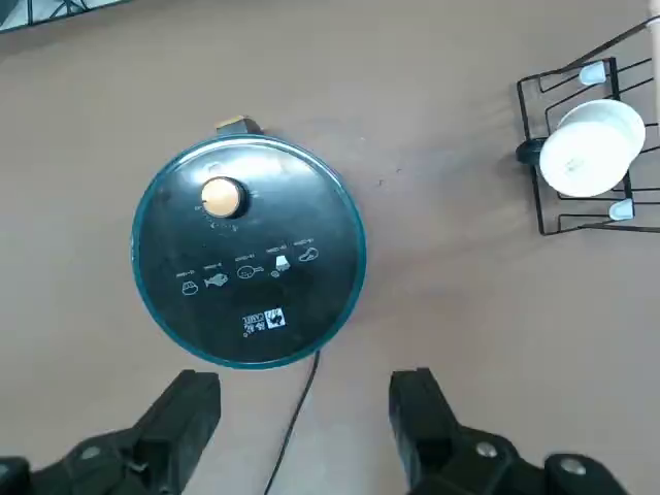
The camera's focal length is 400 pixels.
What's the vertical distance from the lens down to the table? About 60.5 cm.
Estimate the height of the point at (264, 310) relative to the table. About 26.2 cm.
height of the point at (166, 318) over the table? About 26.2 cm.
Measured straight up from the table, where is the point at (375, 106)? About 0.0 cm.
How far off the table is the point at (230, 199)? About 28.1 cm.
